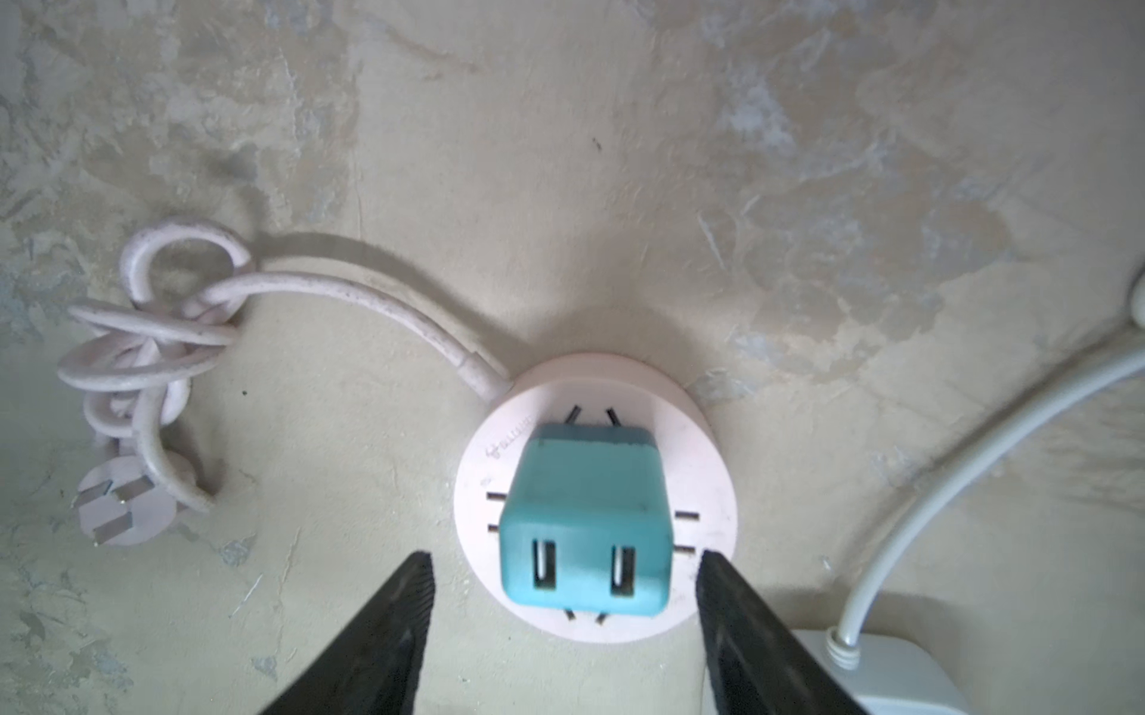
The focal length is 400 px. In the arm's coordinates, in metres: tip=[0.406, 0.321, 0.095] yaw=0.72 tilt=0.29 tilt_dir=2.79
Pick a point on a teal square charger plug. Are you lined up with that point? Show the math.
Teal square charger plug: at (585, 526)
Where the gripper would land: (561, 583)
Error right in the picture ≈ 0.005 m
Error up in the picture ≈ 0.015 m
Picture right, in the arm's axes = (cos(yaw), sin(yaw)) = (cos(0.72), sin(0.72)) = (0.752, 0.659)
Picture up, in the arm's axes = (-sin(yaw), cos(yaw)) = (-0.659, 0.752)
Move = error right × picture right + error up × picture up = 0.005 × (0.752, 0.659) + 0.015 × (-0.659, 0.752) = (-0.006, 0.015) m
Target = tip + move = (0.406, 0.321) + (-0.006, 0.015) = (0.400, 0.336) m
Length of the move = √((-0.006)² + 0.015²) = 0.016 m
Lined up (within 0.02 m)? 0.016 < 0.02, so yes
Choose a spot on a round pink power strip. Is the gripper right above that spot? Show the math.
Round pink power strip: at (713, 489)
Where the gripper would land: (561, 583)
Error right in the picture ≈ 0.044 m
Error up in the picture ≈ 0.000 m
Picture right, in the arm's axes = (cos(yaw), sin(yaw)) = (cos(0.72), sin(0.72)) = (0.752, 0.659)
Picture up, in the arm's axes = (-sin(yaw), cos(yaw)) = (-0.659, 0.752)
Move = error right × picture right + error up × picture up = 0.044 × (0.752, 0.659) + 0.000 × (-0.659, 0.752) = (0.033, 0.029) m
Target = tip + move = (0.406, 0.321) + (0.033, 0.029) = (0.439, 0.350) m
Length of the move = √(0.033² + 0.029²) = 0.044 m
Lined up (within 0.02 m)? 0.044 ≥ 0.02, so no
